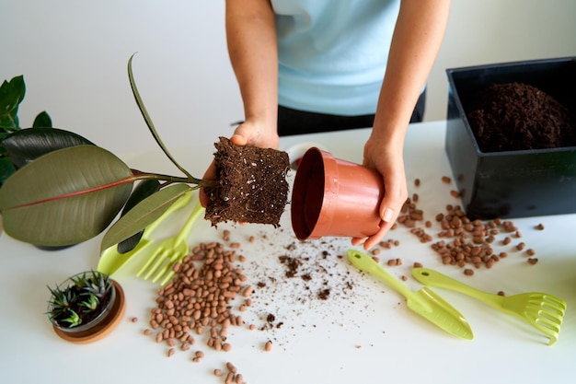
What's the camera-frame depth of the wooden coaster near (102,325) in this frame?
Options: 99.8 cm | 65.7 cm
99.8 cm
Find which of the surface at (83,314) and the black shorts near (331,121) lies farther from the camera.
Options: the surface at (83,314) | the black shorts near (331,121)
the black shorts near (331,121)
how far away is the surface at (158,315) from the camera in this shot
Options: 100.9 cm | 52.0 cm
100.9 cm
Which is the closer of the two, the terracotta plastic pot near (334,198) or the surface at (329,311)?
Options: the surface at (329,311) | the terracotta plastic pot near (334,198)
the terracotta plastic pot near (334,198)
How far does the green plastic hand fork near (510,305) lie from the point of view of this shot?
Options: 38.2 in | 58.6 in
38.2 in
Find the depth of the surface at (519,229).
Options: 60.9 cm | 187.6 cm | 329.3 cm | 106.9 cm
106.9 cm
